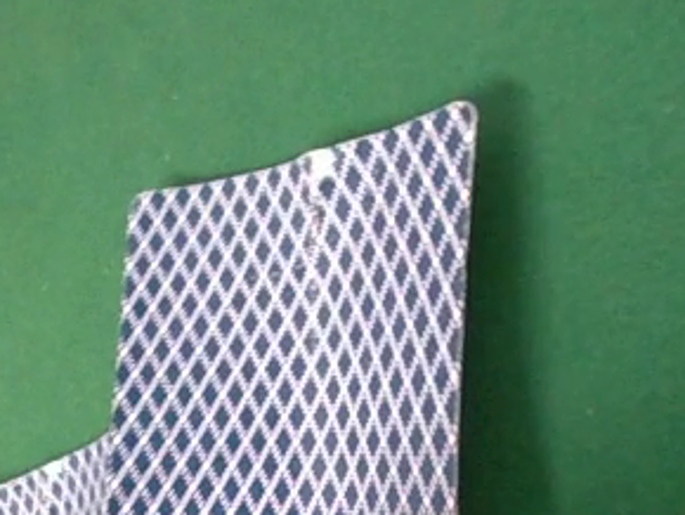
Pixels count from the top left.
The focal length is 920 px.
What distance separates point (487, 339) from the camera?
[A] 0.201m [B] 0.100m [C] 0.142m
[B]
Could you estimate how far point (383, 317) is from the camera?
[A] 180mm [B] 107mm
[B]
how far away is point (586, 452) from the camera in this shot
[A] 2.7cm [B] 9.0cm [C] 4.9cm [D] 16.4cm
[B]
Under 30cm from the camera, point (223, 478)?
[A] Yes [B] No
[A]
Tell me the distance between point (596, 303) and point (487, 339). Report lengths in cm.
1.3cm
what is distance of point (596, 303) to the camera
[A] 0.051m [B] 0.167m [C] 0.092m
[C]
